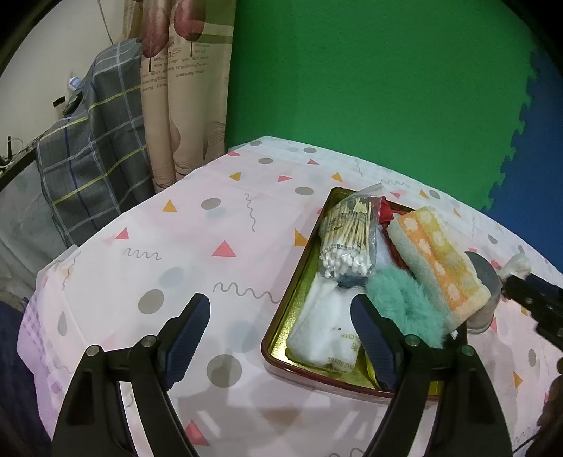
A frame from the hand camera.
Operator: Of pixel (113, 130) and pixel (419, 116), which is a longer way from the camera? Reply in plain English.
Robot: Pixel (113, 130) is further.
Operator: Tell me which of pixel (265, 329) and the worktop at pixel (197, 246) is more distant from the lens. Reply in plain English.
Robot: The worktop at pixel (197, 246), by depth.
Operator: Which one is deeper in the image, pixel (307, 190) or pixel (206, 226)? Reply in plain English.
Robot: That's pixel (307, 190).
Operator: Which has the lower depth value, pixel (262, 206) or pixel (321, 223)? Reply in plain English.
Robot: Pixel (321, 223), it seems.
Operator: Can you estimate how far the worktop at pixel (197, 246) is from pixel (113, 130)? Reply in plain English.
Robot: 22.7 inches
